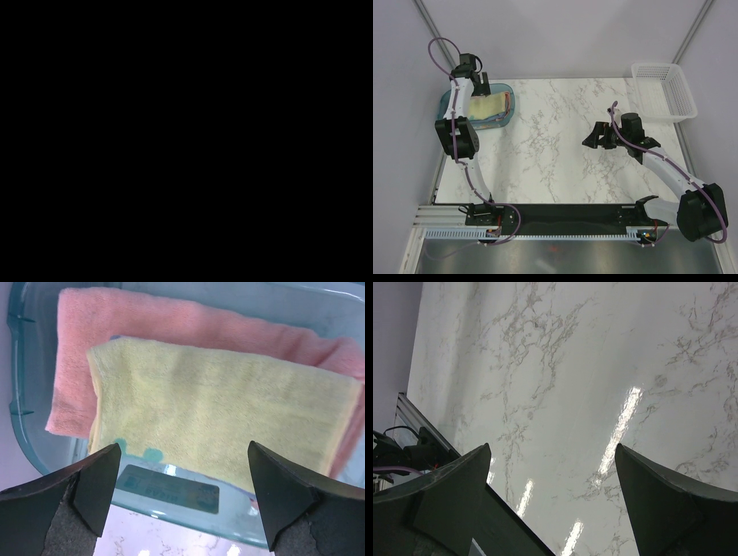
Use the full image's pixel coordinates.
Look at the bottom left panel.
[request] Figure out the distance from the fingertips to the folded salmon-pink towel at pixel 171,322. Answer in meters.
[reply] Approx. 0.154 meters
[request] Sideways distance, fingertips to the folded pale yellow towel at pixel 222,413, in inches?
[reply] Right 1.5 inches
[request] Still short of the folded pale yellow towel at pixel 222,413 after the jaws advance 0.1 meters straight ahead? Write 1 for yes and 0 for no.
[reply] 0
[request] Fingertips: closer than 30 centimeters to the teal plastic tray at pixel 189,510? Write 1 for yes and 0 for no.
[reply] 1
